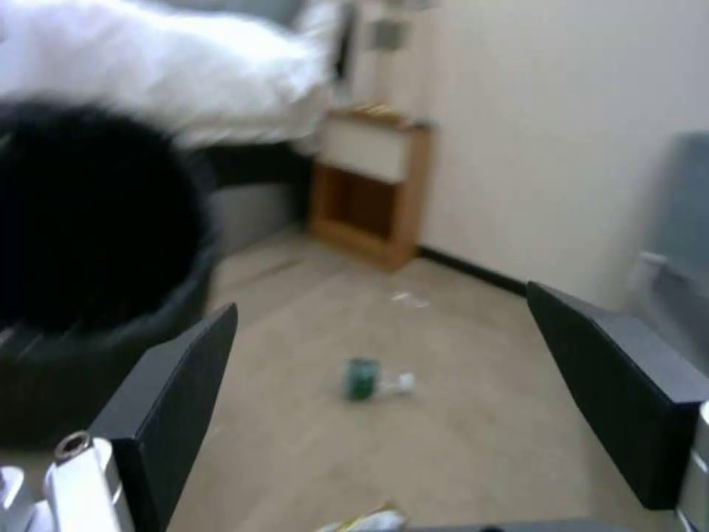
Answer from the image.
nearer item, the surface at (507, 103) vs the surface at (29, 35) = surface at (29, 35)
distance from the surface at (555, 212) to the surface at (650, 120) (metres) = 0.37
the surface at (523, 468) depth value (metres) = 0.71
more remote of the surface at (650, 120) and the surface at (348, 450) = surface at (650, 120)
the surface at (348, 450) to the surface at (523, 468) straight line (metres) = 0.35
